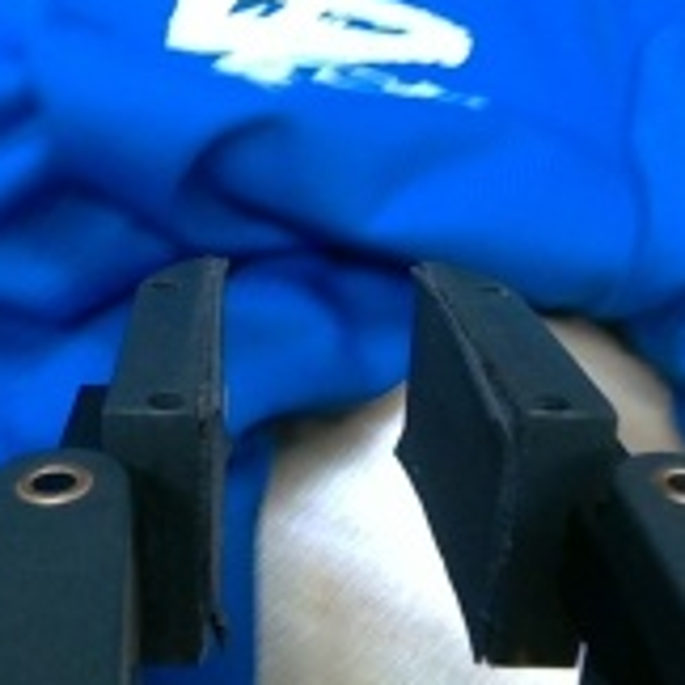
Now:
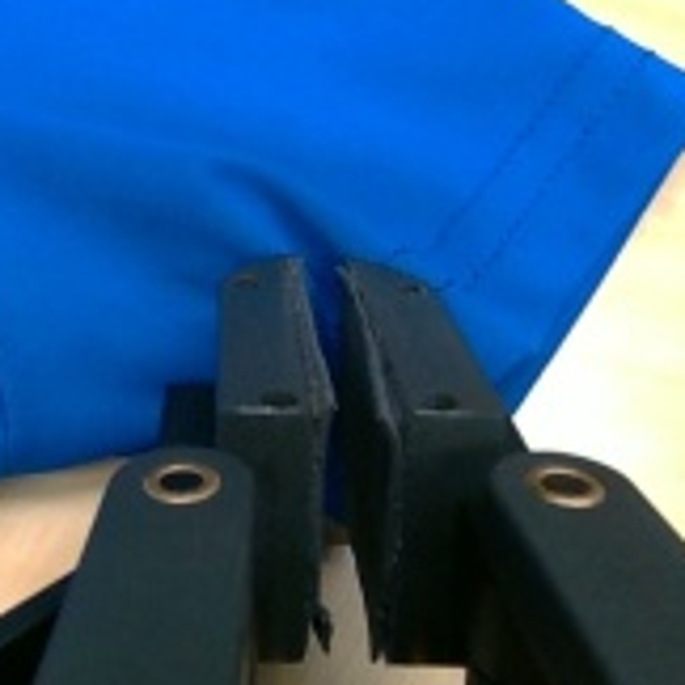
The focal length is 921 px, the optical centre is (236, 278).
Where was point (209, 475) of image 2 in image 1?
on the gripper
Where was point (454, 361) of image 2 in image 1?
on the gripper
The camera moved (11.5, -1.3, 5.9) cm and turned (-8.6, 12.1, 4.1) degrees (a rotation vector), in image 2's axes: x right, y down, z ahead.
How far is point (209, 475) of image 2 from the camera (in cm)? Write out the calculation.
Same point in image 1: it moves with the camera, so can't triangulate
Depth by eye: about 7.0 cm
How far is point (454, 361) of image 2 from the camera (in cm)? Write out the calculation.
Same point in image 1: it moves with the camera, so can't triangulate
Depth by eye: about 8.2 cm
